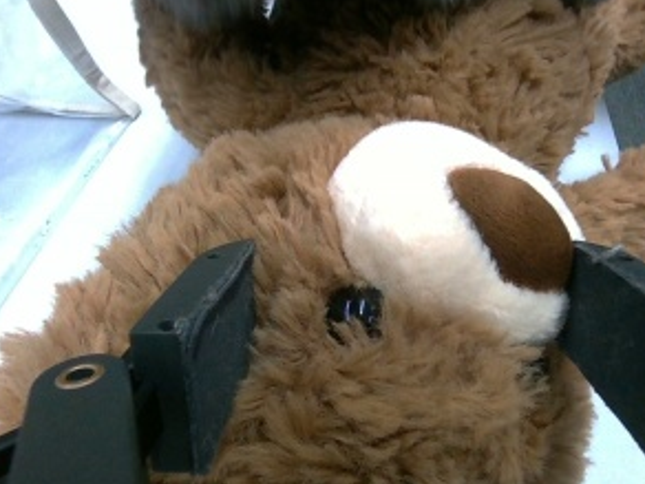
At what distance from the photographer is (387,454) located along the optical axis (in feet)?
0.251

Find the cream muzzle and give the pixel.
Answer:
(431, 211)

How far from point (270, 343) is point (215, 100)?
4.11 inches

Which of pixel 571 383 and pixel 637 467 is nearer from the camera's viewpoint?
pixel 571 383

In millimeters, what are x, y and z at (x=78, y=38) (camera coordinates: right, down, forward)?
(-121, -102, 252)

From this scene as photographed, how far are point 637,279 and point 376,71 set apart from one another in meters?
0.100

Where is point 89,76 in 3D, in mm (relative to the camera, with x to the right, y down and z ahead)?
(-129, -93, 280)

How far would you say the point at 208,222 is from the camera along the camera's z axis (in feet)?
0.344

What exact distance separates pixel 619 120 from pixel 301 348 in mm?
1310

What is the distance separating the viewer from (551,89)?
0.146 metres

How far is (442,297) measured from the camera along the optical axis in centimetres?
8.4

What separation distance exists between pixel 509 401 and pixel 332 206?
4.9 centimetres

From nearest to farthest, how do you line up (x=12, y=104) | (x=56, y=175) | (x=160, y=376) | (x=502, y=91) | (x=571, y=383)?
(x=160, y=376) → (x=571, y=383) → (x=502, y=91) → (x=56, y=175) → (x=12, y=104)

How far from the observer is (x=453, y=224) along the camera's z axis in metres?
0.085

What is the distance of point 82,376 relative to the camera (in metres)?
0.069

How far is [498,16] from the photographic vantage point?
141 millimetres

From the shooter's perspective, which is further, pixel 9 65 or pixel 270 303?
pixel 9 65

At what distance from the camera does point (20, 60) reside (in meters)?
0.349
